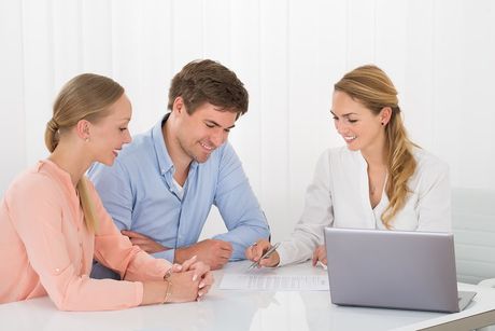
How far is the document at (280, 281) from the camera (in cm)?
254.5
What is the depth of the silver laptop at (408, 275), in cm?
219.7
